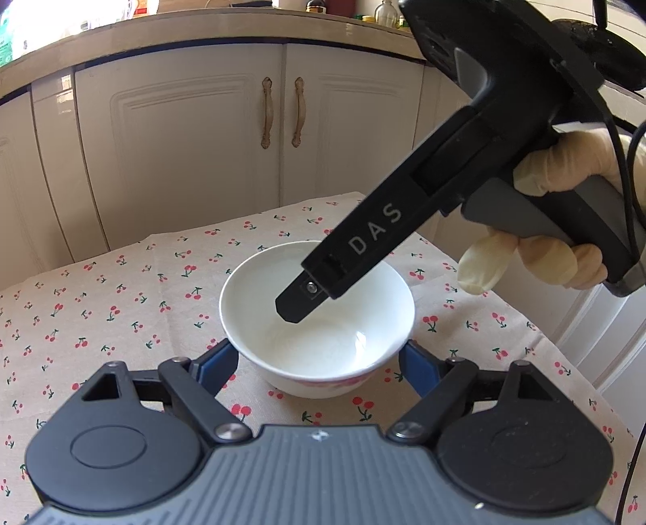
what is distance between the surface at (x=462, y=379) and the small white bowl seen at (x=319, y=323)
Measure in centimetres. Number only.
11.8
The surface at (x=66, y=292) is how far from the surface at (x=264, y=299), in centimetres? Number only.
22.5
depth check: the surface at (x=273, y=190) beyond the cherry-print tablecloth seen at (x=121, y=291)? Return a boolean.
true
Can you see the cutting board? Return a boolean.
false
